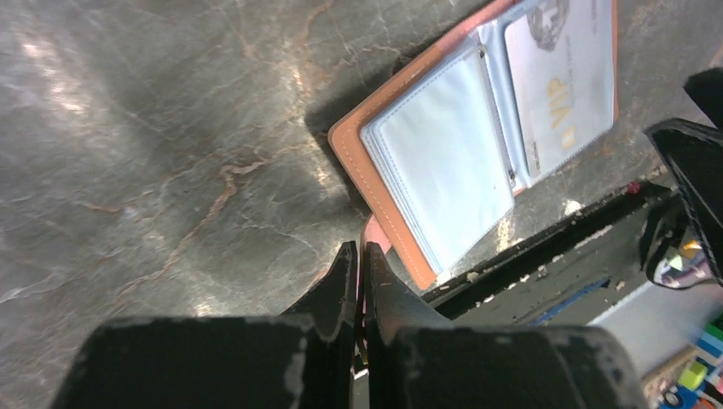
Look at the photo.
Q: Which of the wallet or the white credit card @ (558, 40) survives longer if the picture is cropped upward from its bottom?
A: The white credit card
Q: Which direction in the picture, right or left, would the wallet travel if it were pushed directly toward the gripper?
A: Left
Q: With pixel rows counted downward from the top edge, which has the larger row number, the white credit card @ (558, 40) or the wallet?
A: The wallet
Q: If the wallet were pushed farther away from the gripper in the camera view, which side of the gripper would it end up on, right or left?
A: Right
